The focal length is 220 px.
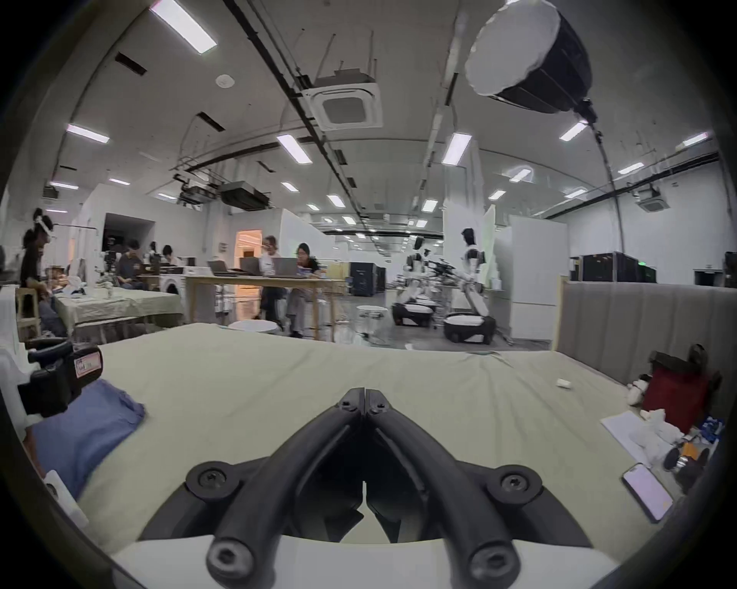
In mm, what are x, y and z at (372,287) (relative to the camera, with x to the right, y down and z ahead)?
(133, -283, 8338)

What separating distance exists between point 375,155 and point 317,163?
2.08 m

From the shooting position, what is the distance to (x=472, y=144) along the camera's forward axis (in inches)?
194.29

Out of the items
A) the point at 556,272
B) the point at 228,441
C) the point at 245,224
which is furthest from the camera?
the point at 245,224

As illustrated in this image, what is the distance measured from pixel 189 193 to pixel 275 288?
6006mm

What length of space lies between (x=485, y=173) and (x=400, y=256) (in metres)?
4.53

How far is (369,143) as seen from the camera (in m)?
5.70

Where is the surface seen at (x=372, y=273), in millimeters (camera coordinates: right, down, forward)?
(132, -807, 8275)

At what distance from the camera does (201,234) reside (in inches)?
240.13

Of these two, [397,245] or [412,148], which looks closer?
[412,148]

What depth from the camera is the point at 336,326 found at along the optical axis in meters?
3.41

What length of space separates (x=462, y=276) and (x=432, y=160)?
17.787 feet

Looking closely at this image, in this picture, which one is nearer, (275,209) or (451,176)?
(451,176)

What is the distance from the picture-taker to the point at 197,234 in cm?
591.5

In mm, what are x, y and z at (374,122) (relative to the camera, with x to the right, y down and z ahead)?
(90, -2682, 2725)

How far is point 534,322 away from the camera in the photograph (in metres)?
2.46

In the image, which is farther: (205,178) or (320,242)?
(320,242)

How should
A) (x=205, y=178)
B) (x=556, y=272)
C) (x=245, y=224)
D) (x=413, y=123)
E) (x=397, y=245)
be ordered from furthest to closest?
(x=397, y=245) > (x=245, y=224) > (x=205, y=178) > (x=413, y=123) > (x=556, y=272)

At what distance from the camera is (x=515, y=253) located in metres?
2.49

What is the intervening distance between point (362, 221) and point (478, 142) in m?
5.45

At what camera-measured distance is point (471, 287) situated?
270.6 cm

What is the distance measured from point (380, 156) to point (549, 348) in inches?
276.30

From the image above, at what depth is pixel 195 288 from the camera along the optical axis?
199.1 cm
